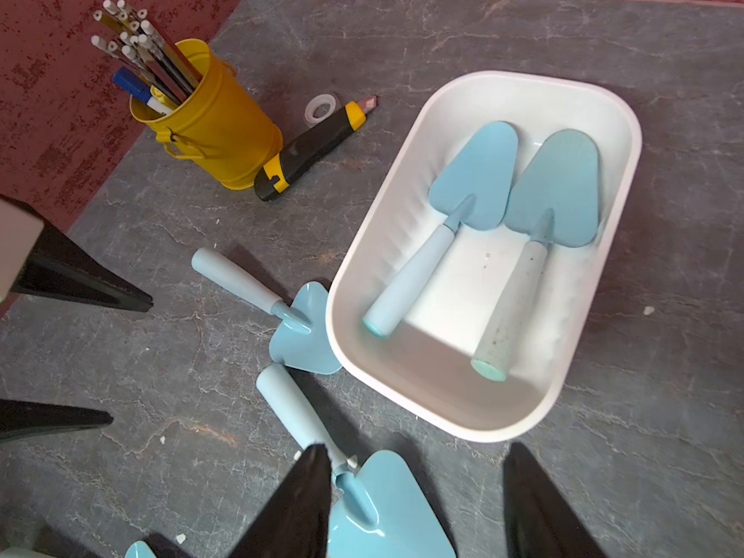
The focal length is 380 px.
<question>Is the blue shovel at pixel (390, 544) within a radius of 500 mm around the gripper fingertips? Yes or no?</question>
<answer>yes</answer>
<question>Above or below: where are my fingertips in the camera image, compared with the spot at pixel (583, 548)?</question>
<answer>above</answer>
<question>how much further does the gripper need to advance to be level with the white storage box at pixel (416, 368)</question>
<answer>17 cm</answer>
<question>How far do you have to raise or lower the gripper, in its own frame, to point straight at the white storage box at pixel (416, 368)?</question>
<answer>down 12 cm</answer>
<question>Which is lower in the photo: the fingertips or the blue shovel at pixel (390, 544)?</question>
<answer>the blue shovel at pixel (390, 544)</answer>
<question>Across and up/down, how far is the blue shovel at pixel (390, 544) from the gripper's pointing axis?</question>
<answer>left 1 cm, then down 18 cm</answer>
